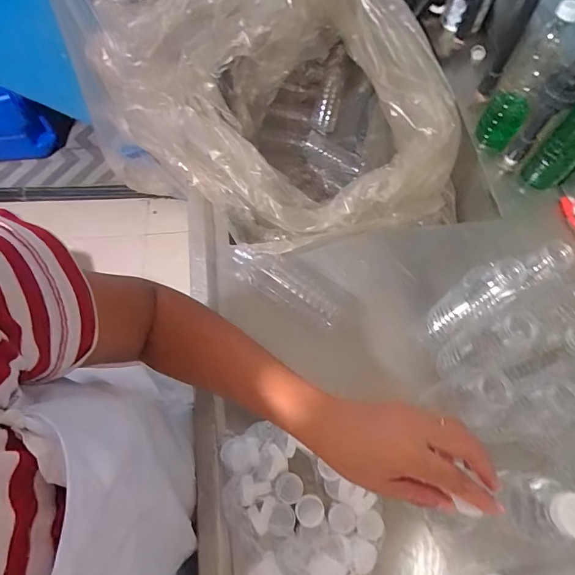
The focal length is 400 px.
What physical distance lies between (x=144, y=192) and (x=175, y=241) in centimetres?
22.4

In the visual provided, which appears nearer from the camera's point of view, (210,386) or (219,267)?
(210,386)

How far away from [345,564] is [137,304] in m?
0.345

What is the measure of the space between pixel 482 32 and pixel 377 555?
938mm

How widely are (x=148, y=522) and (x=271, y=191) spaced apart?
0.472 m

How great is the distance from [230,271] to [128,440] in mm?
364

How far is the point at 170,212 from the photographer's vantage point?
1.643m

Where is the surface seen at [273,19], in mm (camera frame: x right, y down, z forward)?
(-24, -439, 654)

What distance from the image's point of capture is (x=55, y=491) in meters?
0.224

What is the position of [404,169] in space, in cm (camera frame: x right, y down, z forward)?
(17.1, -17.4, 58.6)

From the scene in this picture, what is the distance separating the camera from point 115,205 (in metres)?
1.650

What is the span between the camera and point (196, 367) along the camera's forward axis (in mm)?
396

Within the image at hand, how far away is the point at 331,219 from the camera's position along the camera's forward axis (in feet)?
1.924

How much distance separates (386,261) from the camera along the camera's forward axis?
2.007 ft

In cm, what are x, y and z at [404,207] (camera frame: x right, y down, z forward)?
(18.7, -12.8, 63.7)

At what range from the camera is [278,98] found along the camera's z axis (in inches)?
36.29

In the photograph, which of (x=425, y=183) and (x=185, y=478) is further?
(x=425, y=183)

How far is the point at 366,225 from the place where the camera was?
1.963ft

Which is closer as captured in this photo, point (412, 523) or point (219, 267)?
point (412, 523)

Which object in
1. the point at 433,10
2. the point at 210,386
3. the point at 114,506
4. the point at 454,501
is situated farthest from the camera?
the point at 433,10

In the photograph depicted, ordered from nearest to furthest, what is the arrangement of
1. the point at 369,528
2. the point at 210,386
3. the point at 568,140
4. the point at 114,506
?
the point at 114,506, the point at 210,386, the point at 369,528, the point at 568,140

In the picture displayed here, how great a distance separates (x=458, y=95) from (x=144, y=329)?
749 mm

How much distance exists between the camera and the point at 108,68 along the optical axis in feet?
3.581
